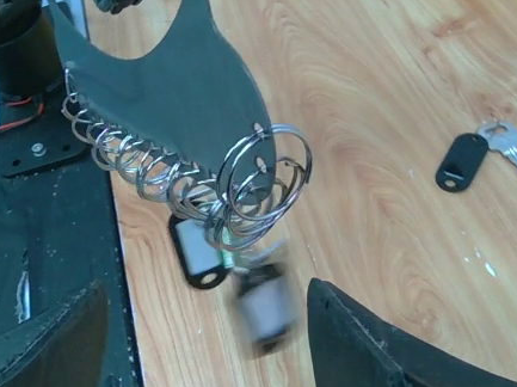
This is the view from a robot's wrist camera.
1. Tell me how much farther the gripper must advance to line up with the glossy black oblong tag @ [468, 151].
approx. 6.8 inches
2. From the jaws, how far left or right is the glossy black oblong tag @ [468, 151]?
right 6.9 inches
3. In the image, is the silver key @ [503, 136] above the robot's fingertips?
yes
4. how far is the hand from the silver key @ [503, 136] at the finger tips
approx. 11.3 inches
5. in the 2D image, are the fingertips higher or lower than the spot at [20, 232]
lower
